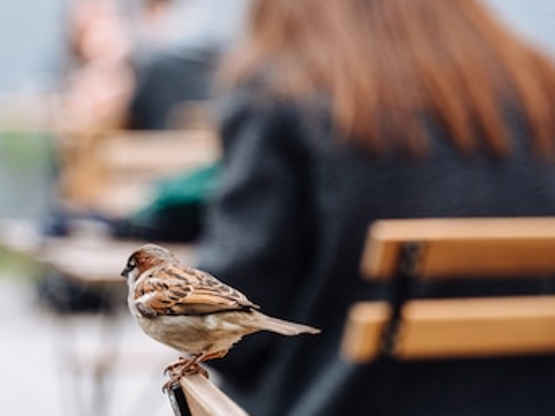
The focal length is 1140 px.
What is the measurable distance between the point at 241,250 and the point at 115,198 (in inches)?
79.4

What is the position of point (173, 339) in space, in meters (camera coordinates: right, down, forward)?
(-0.10, 0.13, 1.08)

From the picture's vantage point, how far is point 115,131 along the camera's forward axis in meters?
6.51

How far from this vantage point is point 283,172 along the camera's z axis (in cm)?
199

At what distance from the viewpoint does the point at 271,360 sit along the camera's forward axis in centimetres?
200

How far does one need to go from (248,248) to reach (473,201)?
1.36 ft

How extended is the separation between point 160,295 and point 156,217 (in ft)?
5.04

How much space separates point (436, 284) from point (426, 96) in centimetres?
33

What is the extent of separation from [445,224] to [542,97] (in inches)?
16.7

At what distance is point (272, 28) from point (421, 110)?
0.34 metres

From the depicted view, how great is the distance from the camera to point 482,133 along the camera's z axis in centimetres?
205

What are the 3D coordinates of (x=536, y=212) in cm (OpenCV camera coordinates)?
(47, 1, 209)

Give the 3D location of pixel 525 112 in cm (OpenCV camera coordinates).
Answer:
(45, -17, 209)

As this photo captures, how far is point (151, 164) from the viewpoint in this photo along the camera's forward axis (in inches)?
163

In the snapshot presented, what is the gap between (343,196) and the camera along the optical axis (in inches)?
77.5

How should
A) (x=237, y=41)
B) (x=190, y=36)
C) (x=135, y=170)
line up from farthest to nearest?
(x=190, y=36)
(x=135, y=170)
(x=237, y=41)

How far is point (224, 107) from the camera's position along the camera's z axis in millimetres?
2061

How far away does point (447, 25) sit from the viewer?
6.90ft

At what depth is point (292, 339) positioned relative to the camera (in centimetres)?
197

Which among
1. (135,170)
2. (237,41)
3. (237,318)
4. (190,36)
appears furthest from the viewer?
(190,36)

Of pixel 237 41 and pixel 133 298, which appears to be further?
pixel 237 41

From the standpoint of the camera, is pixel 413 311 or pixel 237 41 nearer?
pixel 413 311
